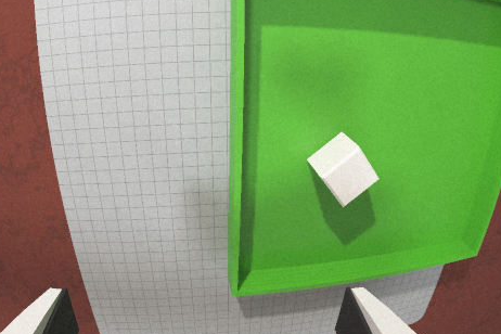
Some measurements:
The in-plane displacement between the gripper axis and the cube near x=343, y=168 amounts to 6.8 centimetres to the right and 0.3 centimetres up.
To line up with the tray near x=377, y=90, the gripper must shift right.
In the tool frame, the up-or-down offset from the tool line to the tray near x=377, y=90 is 3.8 centimetres up.
The spot at x=131, y=189 is positioned to the gripper's left.
Measured along the approach axis, the fingertips are short of the tray near x=377, y=90 by 11.5 centimetres.
The approach depth from the fingertips to the cube near x=343, y=168 is about 9.0 centimetres.
